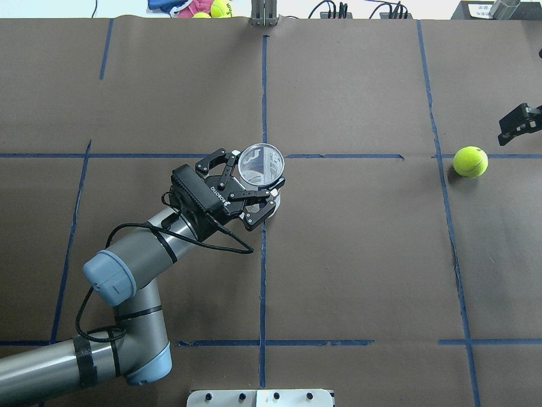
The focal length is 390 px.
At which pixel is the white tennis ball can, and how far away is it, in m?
(261, 164), 0.745 m
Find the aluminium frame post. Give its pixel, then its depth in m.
(263, 12), 0.990 m
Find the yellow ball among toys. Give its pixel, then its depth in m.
(219, 9), 1.116 m
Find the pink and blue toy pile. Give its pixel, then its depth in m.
(176, 9), 1.164 m
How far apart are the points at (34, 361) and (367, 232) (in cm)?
62.4
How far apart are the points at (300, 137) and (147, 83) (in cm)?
39.9
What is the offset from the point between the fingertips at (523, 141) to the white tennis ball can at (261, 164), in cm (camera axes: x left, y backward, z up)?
49.0, -0.6, -4.3
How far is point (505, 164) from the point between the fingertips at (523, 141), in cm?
16.8
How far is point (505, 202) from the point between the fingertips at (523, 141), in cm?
17.1
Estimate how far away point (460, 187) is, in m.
0.87
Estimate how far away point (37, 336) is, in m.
0.76
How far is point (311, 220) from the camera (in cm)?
84.5
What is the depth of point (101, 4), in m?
1.19
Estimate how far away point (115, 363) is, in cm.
59.2
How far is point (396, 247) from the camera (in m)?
0.82
